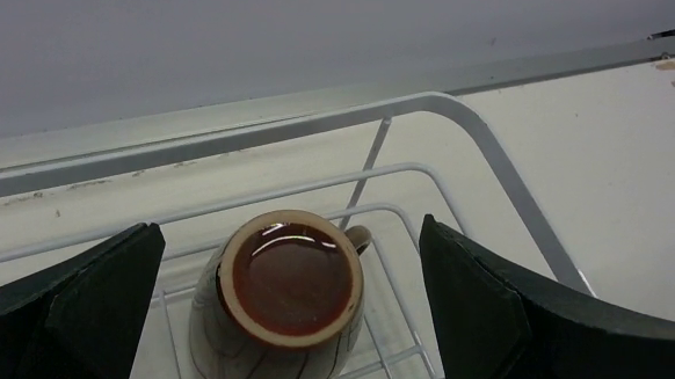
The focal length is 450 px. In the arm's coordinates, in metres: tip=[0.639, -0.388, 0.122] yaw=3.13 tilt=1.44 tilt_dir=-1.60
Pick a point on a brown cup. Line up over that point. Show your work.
Brown cup: at (288, 293)
Going straight down, the gripper lands at: (286, 257)
Error right in the image ~ -0.001 m
Error up in the image ~ -0.017 m
Image right, in the arm's axes = (cos(yaw), sin(yaw)) = (cos(3.13), sin(3.13)) = (-1.000, 0.012)
Image up, in the arm's axes = (-sin(yaw), cos(yaw)) = (-0.012, -1.000)
Move = error right * image right + error up * image up = -0.001 * (-1.000, 0.012) + (-0.017) * (-0.012, -1.000) = (0.001, 0.017) m
Goal = tip + move = (0.639, -0.388) + (0.001, 0.017) = (0.640, -0.371) m
Distance to move = sqrt(0.001**2 + 0.017**2) = 0.017 m
Lined up to begin with (within 0.02 m)? 0.017 < 0.02, so yes
